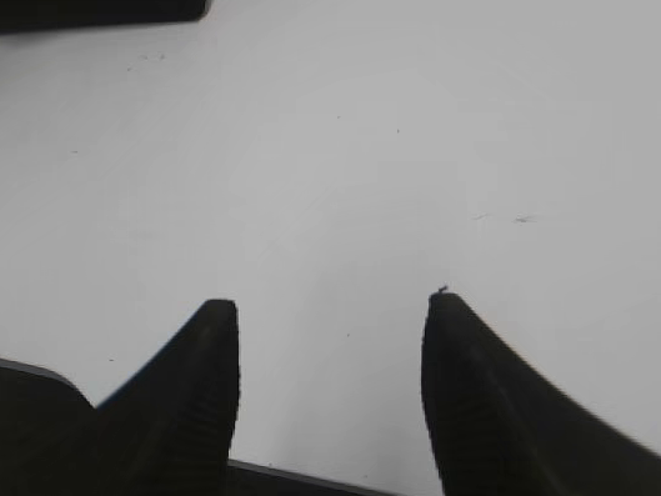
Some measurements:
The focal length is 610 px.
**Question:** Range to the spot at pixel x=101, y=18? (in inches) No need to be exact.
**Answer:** 15 inches

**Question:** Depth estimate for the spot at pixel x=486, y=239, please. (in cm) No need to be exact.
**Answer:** 31 centimeters

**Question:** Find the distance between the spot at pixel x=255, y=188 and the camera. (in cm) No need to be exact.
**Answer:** 32 centimeters

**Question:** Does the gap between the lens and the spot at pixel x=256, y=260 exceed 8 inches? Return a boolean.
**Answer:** True

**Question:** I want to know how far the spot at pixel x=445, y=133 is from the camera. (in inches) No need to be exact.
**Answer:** 13 inches

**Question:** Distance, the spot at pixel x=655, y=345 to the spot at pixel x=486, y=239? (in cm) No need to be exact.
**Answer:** 9 centimeters

